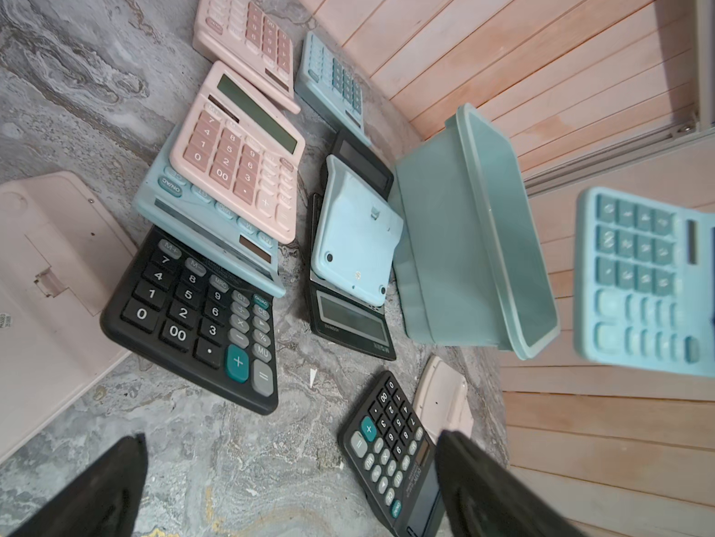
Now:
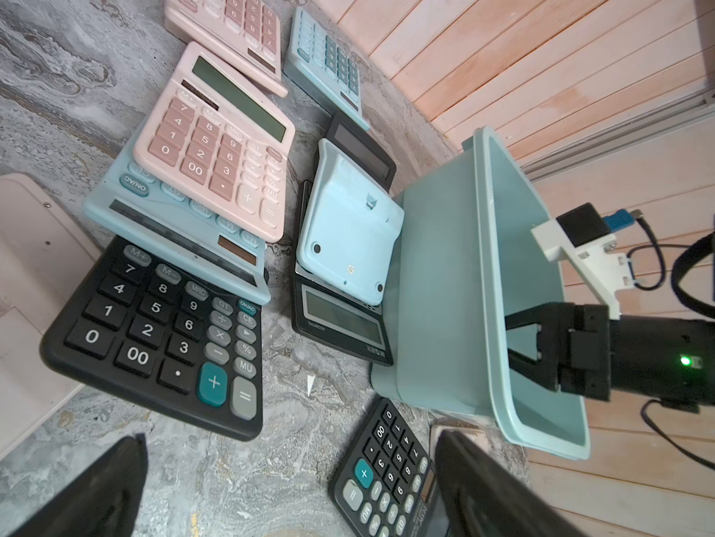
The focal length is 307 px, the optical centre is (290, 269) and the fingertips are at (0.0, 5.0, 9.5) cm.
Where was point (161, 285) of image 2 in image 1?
[190, 276]
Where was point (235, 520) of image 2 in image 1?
[244, 496]
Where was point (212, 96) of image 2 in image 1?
[234, 110]
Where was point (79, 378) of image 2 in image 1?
[131, 347]
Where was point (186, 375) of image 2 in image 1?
[216, 354]
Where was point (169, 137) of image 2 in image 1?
[200, 145]
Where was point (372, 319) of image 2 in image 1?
[376, 319]
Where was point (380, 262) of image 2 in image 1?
[383, 268]
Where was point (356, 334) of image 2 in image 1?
[364, 333]
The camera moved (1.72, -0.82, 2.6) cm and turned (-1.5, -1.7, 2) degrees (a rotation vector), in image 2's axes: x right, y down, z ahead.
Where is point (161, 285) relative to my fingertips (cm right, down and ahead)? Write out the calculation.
In image 1: (190, 276)
Lens distortion: small
Corrected for the turn = (190, 276) rotated by (1.5, 1.7, -2) degrees = (200, 271)
Disparity in x = 200 − 161 = 39 px
Pixels from centre = 200 − 290 = -90 px
Depth = (focal length × move right − pixels from centre × move ahead) ÷ disparity = (307 × 1.72 − (-90) × 2.6) ÷ 39 = (528.04 − (-234)) ÷ 39 = 762.04 ÷ 39 = 19.5 cm
Right of the camera = (x − centre x) × depth ÷ focal length = (161 − 290) × 19.5 ÷ 307 = -8.2 cm
Down from the camera = (y − centre y) × depth ÷ focal length = (285 − 269) × 19.5 ÷ 307 = 1.0 cm
Offset = (right, down, depth) − fingertips = (-8.2, 1.0, 19.5) − (0.0, 5.0, 9.5) = (-8.2, -4.0, 10.0) cm
Between the fingers? no
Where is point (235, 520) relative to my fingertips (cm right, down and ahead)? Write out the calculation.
In image 1: (244, 496)
Lens distortion: small
Corrected for the turn = (244, 496) rotated by (1.5, 1.7, -2) degrees = (262, 484)
Disparity in y = 484 − 520 = -36 px
Pixels from centre = 484 − 269 = 215 px
Depth = (focal length × move down − pixels from centre × move ahead) ÷ disparity = (307 × (-0.82) − 215 × 2.6) ÷ (-36) = (-251.74 − 559) ÷ (-36) = -810.74 ÷ (-36) = 22.5 cm
Right of the camera ≈ -4.1 cm
Down from the camera ≈ 17.2 cm
Offset = (right, down, depth) − fingertips = (-4.1, 17.2, 22.5) − (0.0, 5.0, 9.5) = (-4.1, 12.2, 13.0) cm
Between the fingers? no
